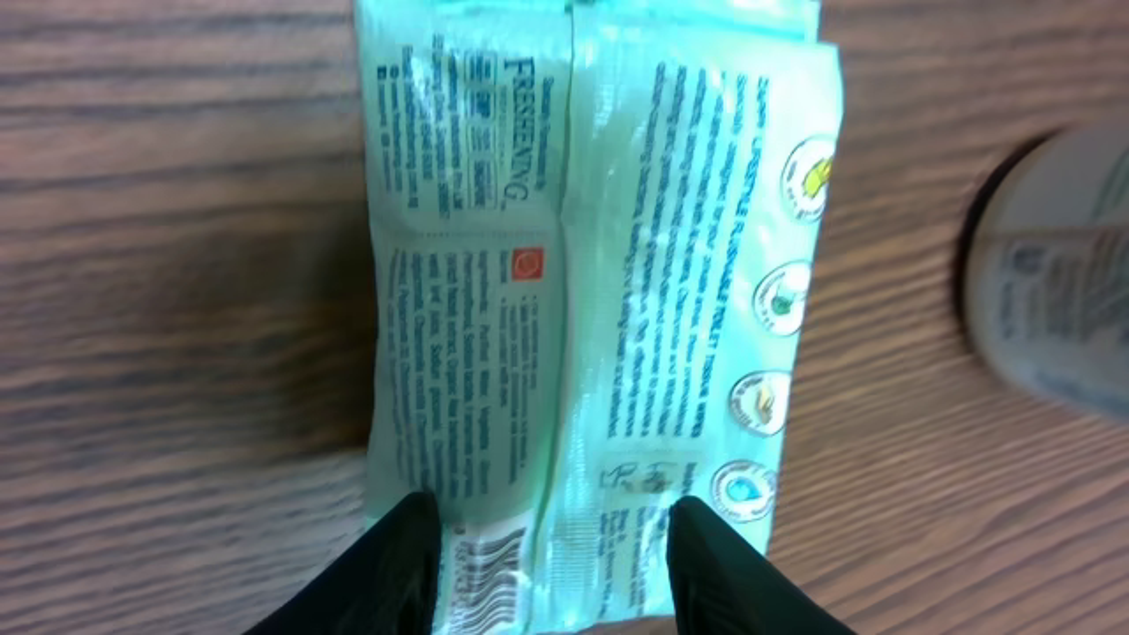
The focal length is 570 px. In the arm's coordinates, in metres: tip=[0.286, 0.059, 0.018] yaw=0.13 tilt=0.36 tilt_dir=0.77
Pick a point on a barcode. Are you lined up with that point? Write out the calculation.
Barcode: at (487, 561)
Going straight down, the gripper lands at: (545, 501)
Offset right in the picture ≈ -0.011 m
Offset up in the picture ≈ -0.011 m
Picture right, in the arm's axes = (cos(yaw), sin(yaw)) = (cos(0.13), sin(0.13)) = (0.992, 0.130)
Picture up, in the arm's axes = (-sin(yaw), cos(yaw)) = (-0.130, 0.992)
Move = offset right × picture right + offset up × picture up = -0.011 × (0.992, 0.130) + (-0.011) × (-0.130, 0.992) = (-0.009, -0.012) m
New position = tip + move = (0.286, 0.059) + (-0.009, -0.012) = (0.277, 0.047) m
Length of the move = √((-0.009)² + (-0.012)²) = 0.015 m
Lined up (within 0.02 m)? 0.015 < 0.02, so yes
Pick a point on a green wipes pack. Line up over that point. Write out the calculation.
Green wipes pack: at (602, 138)
Going straight down, the gripper lands at: (545, 501)
Offset right in the picture ≈ 0.009 m
Offset up in the picture ≈ 0.062 m
Picture right, in the arm's axes = (cos(yaw), sin(yaw)) = (cos(0.13), sin(0.13)) = (0.992, 0.130)
Picture up, in the arm's axes = (-sin(yaw), cos(yaw)) = (-0.130, 0.992)
Move = offset right × picture right + offset up × picture up = 0.009 × (0.992, 0.130) + 0.062 × (-0.130, 0.992) = (0.001, 0.063) m
New position = tip + move = (0.286, 0.059) + (0.001, 0.063) = (0.287, 0.122) m
Length of the move = √(0.001² + 0.063²) = 0.063 m
Lined up before the move (within 0.02 m)? 0.063 ≥ 0.02, so no
